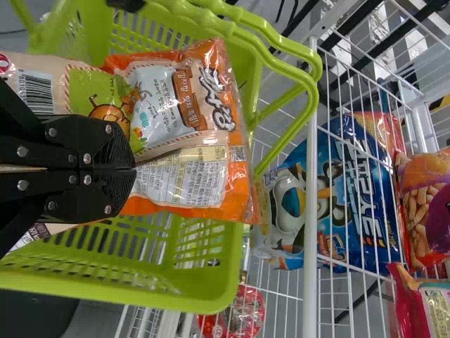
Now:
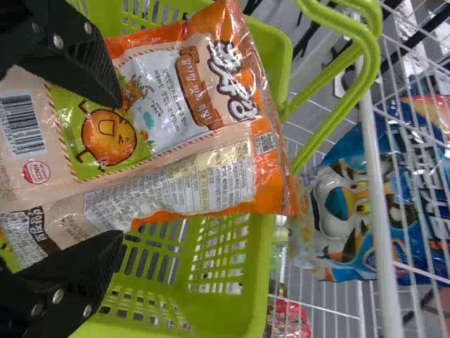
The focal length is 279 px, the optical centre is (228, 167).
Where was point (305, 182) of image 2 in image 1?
[266, 182]
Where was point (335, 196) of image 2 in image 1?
[290, 196]
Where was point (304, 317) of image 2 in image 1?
[260, 300]
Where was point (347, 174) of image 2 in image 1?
[302, 176]
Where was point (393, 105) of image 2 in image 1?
[343, 118]
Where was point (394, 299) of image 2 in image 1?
[314, 282]
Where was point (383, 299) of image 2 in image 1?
[306, 282]
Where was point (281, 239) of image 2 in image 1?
[246, 230]
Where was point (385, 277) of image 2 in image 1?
[310, 266]
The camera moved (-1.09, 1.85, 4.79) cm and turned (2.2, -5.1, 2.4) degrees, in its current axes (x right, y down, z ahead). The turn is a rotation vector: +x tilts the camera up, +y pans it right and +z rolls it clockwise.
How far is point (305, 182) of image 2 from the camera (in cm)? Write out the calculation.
In image 1: (266, 182)
Lens distortion: small
With the camera's turn undone = (266, 182) rotated by (-2.2, 5.1, -2.4) degrees = (293, 191)
Shift in x = 293 - 305 = -12 px
Pixels from centre = 293 - 228 = 65 px
Depth = (focal length * move right - pixels from centre * move ahead) / shift = (279 * (-1.09) - 65 * 4.79) / (-12) = (-304.11 - 311.35) / (-12) = -615.46 / (-12) = 51.3 cm
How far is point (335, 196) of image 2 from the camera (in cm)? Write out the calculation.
In image 1: (290, 196)
Lens distortion: small
With the camera's turn undone = (290, 196) rotated by (-2.2, 5.1, -2.4) degrees = (318, 204)
Shift in x = 318 - 335 = -17 px
Pixels from centre = 318 - 228 = 90 px
Depth = (focal length * move right - pixels from centre * move ahead) / shift = (279 * (-1.09) - 90 * 4.79) / (-17) = (-304.11 - 431.1) / (-17) = -735.21 / (-17) = 43.2 cm
